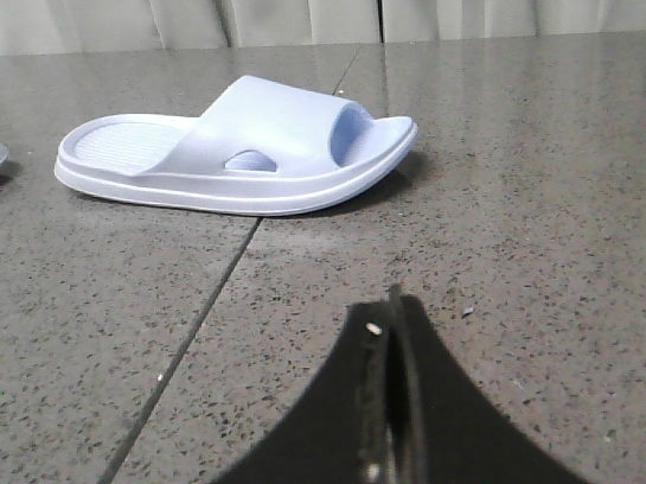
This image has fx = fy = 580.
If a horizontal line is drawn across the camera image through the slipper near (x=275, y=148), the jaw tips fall below it.
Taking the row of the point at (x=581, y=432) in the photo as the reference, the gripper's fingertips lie above it.
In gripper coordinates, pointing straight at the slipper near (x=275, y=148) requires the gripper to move down.
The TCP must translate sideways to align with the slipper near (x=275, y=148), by 2.5 inches to the left.
